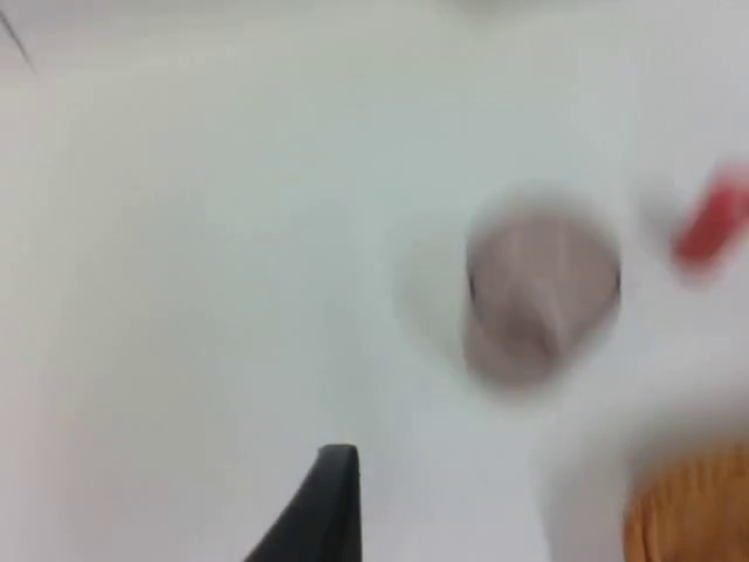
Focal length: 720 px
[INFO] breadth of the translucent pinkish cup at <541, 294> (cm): 6.8
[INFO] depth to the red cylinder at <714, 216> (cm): 39.8
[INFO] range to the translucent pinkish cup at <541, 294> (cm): 35.9
